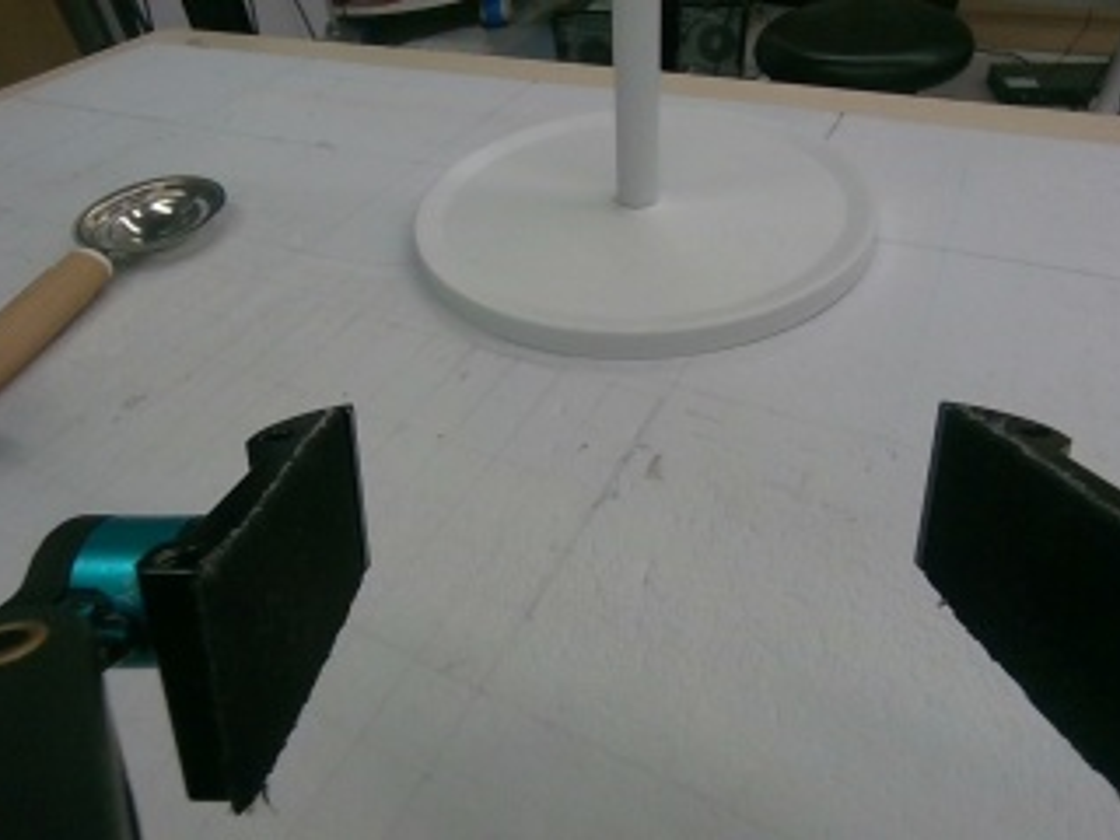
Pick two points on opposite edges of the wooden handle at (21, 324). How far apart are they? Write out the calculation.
Physical span ≈ 2.1 cm
Edges: (5, 307), (44, 347)
Span in pixels = √((44 - 5)² + (347 - 307)²) = 56 px
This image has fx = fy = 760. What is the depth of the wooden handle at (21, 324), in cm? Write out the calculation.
Depth = focal length × physical span / span in pixels = 760 × 2.1 / 56 = 28.5 cm
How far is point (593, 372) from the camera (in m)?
0.276
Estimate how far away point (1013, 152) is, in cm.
37.5
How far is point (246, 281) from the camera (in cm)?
34.5
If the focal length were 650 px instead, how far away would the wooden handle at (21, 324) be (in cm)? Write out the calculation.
Depth = focal length × physical span / span in pixels = 650 × 2.1 / 56 = 24.4 cm
